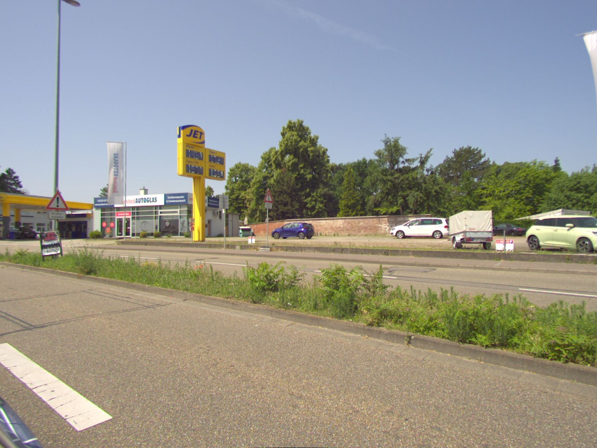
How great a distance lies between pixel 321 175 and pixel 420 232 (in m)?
41.0

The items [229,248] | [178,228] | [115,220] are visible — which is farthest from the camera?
[115,220]

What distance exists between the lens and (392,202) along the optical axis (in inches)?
1575

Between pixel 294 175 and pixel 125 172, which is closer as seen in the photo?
pixel 125 172

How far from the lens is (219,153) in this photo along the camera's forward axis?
27.8m

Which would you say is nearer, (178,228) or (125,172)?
(125,172)

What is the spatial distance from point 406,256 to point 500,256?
12.1ft

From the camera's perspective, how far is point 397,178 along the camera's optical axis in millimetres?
40601

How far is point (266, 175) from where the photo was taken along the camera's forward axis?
238 ft

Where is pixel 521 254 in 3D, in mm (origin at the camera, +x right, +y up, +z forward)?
(8325, -1117, 14011)

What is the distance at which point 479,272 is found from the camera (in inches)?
467

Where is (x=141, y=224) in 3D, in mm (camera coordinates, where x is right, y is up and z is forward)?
(-17336, -96, 40857)

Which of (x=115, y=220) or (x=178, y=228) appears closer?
(x=178, y=228)

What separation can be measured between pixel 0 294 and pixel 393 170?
3814 centimetres

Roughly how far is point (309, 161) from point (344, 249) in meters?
44.9

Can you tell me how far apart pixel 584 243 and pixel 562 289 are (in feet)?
24.5

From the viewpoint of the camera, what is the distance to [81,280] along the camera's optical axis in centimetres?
1091

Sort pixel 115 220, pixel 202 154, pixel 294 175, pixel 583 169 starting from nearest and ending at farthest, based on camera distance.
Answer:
pixel 202 154
pixel 115 220
pixel 294 175
pixel 583 169

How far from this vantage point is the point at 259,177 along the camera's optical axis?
72247 millimetres

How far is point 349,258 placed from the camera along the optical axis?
53.4 feet

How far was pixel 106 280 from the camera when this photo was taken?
10002 millimetres

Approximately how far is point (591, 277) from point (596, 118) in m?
5.94

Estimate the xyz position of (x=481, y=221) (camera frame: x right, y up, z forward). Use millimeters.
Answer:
(7870, 115, 16073)
